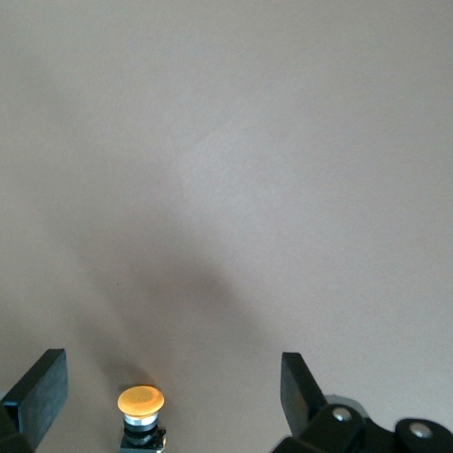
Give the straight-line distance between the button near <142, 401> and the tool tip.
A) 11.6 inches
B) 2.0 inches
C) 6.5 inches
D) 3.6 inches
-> C)
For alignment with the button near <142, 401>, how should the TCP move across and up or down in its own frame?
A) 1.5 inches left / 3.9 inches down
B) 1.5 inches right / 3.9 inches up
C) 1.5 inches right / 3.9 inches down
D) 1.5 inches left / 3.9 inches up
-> A)
